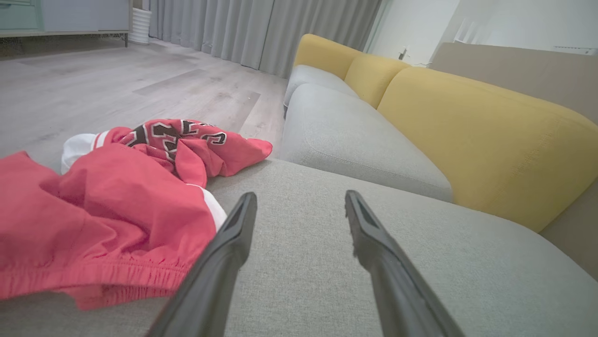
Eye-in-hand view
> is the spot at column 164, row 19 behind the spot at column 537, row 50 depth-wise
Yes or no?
yes
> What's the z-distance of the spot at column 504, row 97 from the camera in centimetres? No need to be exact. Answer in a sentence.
From the lens, the spot at column 504, row 97 is about 75 cm away.
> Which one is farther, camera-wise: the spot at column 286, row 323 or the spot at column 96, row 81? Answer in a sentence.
Looking at the spot at column 286, row 323 and the spot at column 96, row 81, the one further back is the spot at column 96, row 81.
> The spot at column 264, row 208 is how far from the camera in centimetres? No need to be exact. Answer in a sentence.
Seen from the camera, the spot at column 264, row 208 lies at a depth of 31 cm.
